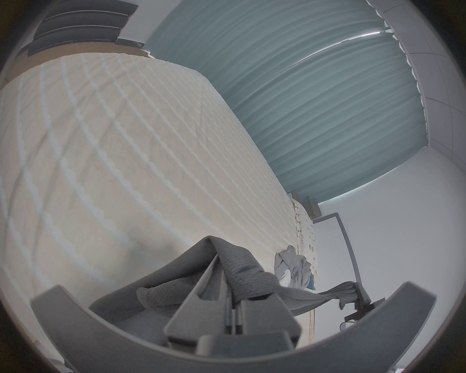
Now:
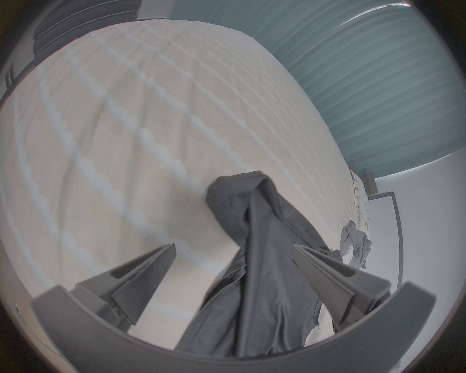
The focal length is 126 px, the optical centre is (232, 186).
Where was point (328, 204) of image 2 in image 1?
[249, 231]
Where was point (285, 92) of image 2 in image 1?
[215, 129]
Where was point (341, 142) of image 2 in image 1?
[284, 174]
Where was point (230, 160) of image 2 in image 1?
[122, 187]
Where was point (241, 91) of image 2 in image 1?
[157, 129]
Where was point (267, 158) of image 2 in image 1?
[163, 187]
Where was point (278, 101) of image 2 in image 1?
[199, 137]
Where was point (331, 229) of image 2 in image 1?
[256, 255]
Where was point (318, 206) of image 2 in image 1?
[232, 233]
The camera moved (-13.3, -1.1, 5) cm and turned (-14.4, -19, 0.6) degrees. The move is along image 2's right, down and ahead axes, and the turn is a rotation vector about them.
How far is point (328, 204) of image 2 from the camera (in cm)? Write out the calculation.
Same point in image 1: (249, 231)
Lens distortion: too large to triangulate
Depth: about 39.4 cm
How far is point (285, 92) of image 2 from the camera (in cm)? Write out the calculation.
Same point in image 1: (215, 129)
Lens distortion: too large to triangulate
Depth: about 43.9 cm
